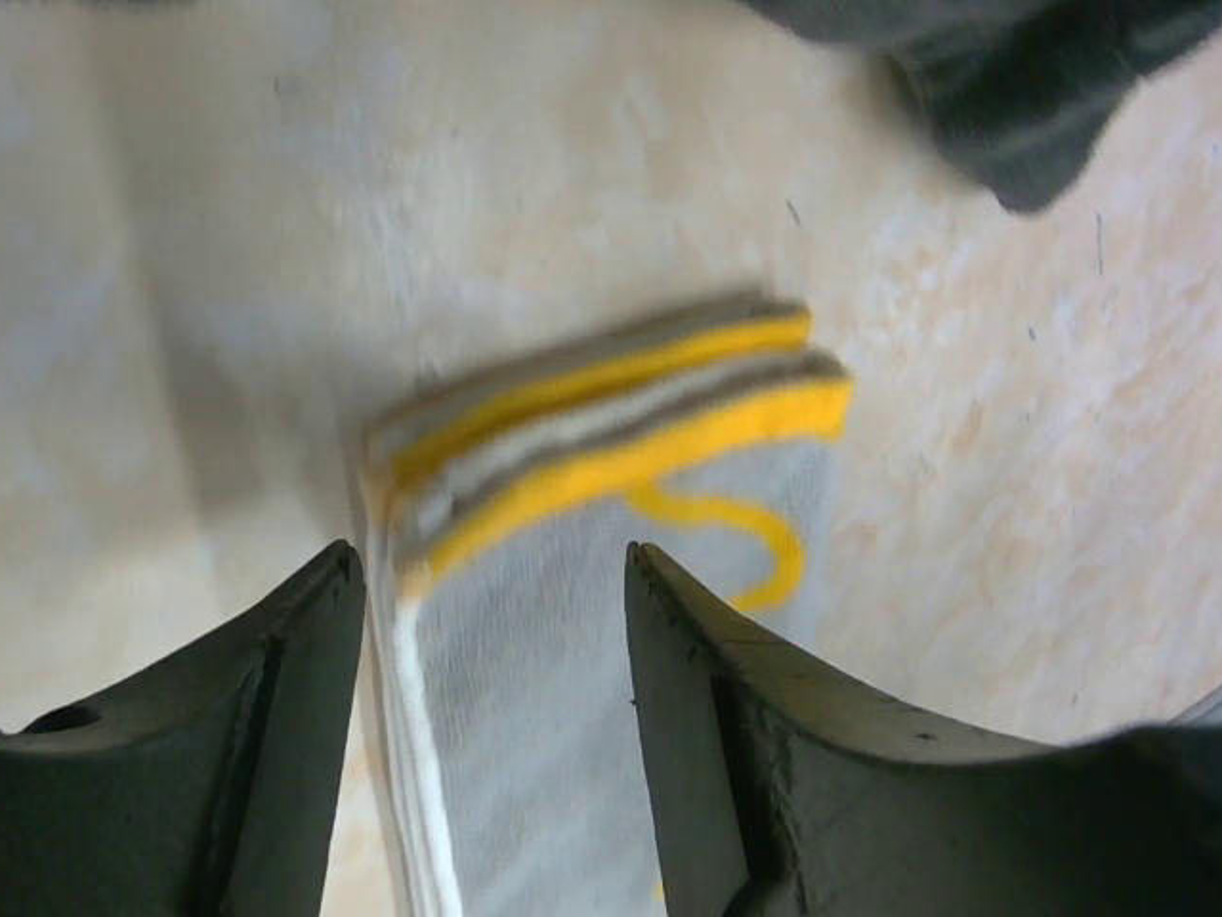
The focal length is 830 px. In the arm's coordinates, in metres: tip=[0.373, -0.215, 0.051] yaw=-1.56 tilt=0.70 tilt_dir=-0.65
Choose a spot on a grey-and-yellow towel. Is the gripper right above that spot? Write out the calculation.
Grey-and-yellow towel: at (650, 434)
Spot straight below the gripper: (446, 524)
Gap right in the picture ≈ 0.054 m
Gap up in the picture ≈ 0.010 m
Picture right, in the arm's axes = (cos(yaw), sin(yaw)) = (cos(-1.56), sin(-1.56)) = (0.011, -1.000)
Picture up, in the arm's axes = (-sin(yaw), cos(yaw)) = (1.000, 0.011)
Move = gap right × picture right + gap up × picture up = 0.054 × (0.011, -1.000) + 0.010 × (1.000, 0.011) = (0.011, -0.054) m
Target = tip + move = (0.373, -0.215) + (0.011, -0.054) = (0.384, -0.269) m
Distance to move = √(0.011² + (-0.054)²) = 0.055 m
Lined up (within 0.02 m)? 0.055 ≥ 0.02, so no
